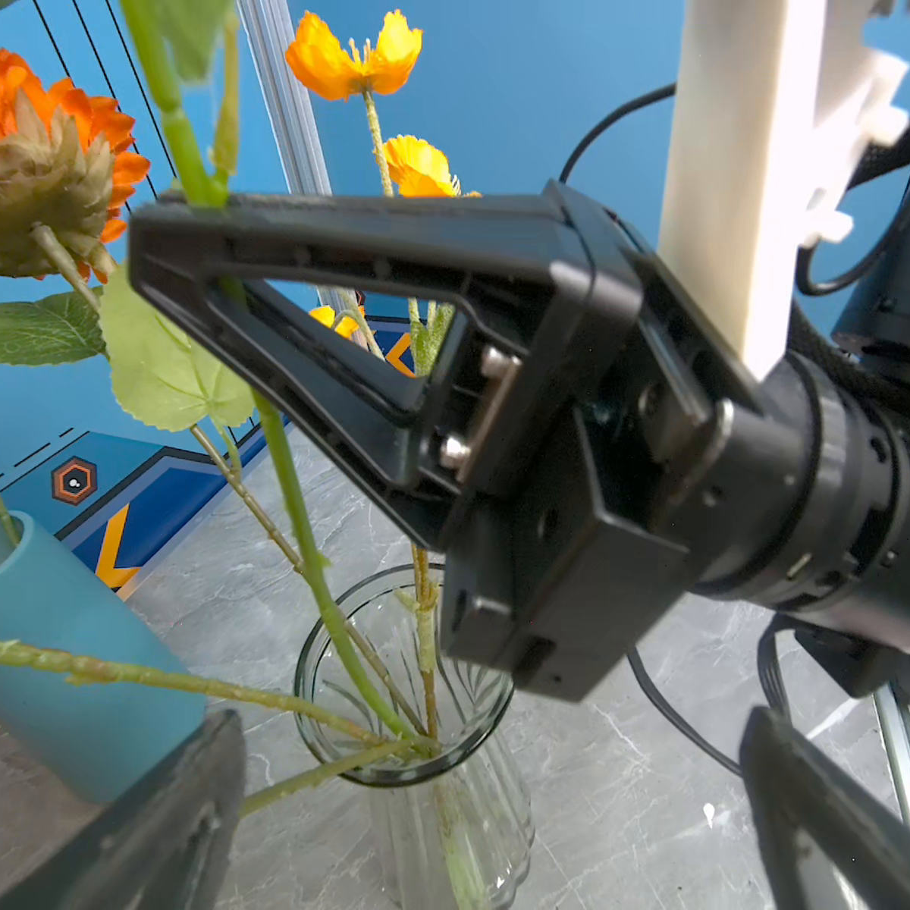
Suppose a half-photo thumbnail must include the blue cylindrical vase. Which half, left or right, should it show?
left

Is the pixel column number of the blue cylindrical vase higher than that of the image's centre column?
no

